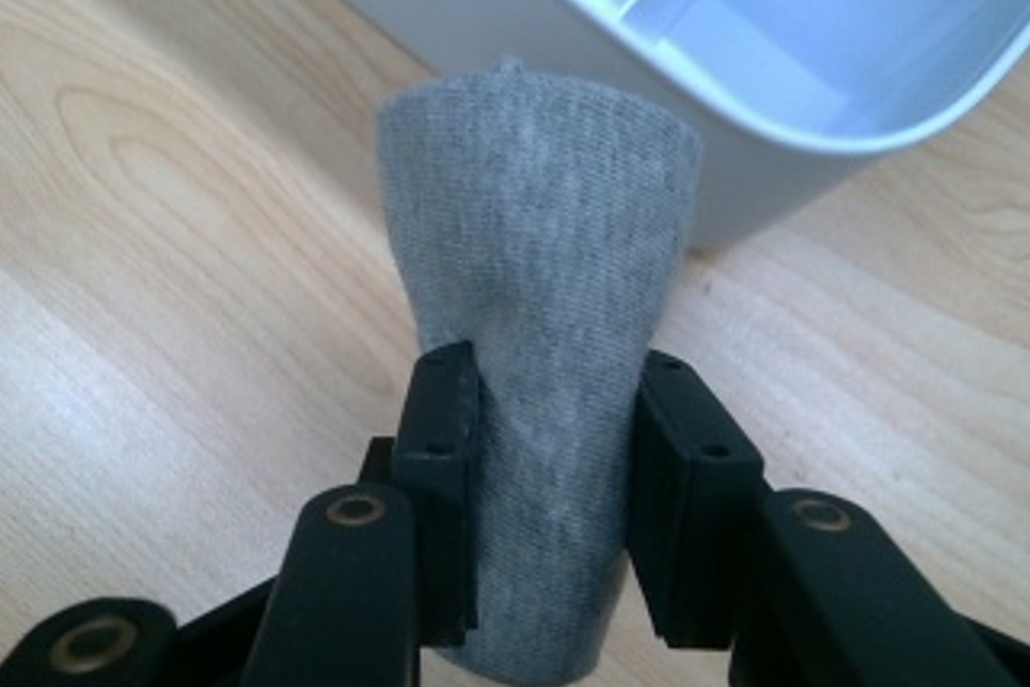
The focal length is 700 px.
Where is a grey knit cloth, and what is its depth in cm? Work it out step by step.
Pixel: (540, 168)
Edge pixels: (539, 75), (539, 685)
Size in the image = 685 - 75 = 610 px
Actual size ≈ 7.5 cm
Distance = focal length × actual size / size in the image = 700 × 7.5 / 610 = 8.6 cm
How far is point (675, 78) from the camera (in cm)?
11.7
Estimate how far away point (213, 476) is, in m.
0.185
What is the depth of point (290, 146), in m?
0.195
